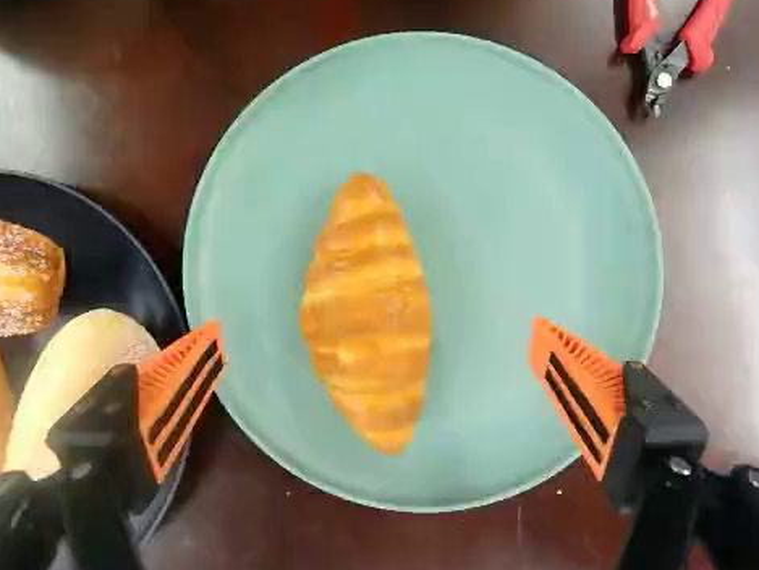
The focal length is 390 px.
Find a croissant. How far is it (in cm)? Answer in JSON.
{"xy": [371, 318], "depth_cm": 18.0}
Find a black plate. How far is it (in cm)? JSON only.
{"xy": [122, 237], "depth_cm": 22.5}
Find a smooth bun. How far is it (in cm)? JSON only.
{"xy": [80, 373], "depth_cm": 17.8}
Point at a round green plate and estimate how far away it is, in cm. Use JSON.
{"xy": [541, 170], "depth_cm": 21.9}
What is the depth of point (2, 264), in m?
0.19
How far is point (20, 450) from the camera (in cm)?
17.6
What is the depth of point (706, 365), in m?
0.22
